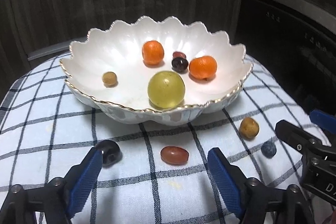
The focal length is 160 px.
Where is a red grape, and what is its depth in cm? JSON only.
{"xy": [174, 155], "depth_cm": 15.5}
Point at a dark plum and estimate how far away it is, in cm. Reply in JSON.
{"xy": [111, 152], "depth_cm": 15.2}
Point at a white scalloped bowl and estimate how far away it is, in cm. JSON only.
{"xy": [221, 44], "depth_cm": 26.2}
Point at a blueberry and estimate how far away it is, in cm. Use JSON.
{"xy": [268, 149], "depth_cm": 15.4}
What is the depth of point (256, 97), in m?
0.23
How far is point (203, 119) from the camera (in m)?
0.20
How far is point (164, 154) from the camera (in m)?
0.16
